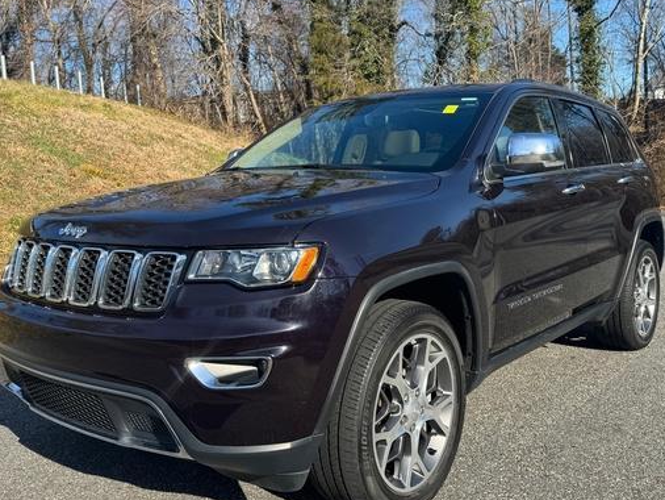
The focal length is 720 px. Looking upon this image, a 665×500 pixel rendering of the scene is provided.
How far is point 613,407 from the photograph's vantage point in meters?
4.14

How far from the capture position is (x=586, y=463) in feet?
11.2

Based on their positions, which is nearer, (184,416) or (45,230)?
(184,416)

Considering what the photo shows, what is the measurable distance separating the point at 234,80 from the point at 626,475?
100.0 feet

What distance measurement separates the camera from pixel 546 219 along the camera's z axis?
3934 millimetres

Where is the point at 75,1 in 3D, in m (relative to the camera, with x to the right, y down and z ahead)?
(-10.03, -9.67, 27.94)

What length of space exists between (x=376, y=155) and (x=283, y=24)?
93.1 feet

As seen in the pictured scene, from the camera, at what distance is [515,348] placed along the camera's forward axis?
374 cm

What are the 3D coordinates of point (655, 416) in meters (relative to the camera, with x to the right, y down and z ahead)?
(1.77, 0.91, 3.98)

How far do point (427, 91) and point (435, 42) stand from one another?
27.8 metres

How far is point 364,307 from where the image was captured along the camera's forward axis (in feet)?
8.84

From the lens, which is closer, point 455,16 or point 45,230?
point 45,230

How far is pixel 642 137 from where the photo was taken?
3014 centimetres

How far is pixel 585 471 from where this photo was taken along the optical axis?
335 cm

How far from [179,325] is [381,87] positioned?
27377mm

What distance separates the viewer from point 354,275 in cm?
267

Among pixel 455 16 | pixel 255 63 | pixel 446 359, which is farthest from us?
pixel 255 63

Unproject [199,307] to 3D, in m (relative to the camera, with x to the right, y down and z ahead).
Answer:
(-0.47, 0.20, 2.53)

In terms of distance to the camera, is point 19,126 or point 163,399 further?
point 19,126

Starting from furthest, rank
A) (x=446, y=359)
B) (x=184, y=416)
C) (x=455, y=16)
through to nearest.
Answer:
(x=455, y=16), (x=446, y=359), (x=184, y=416)

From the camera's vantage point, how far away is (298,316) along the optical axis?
2.52 m

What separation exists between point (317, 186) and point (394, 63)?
28733 mm

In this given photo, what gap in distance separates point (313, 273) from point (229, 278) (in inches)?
11.7
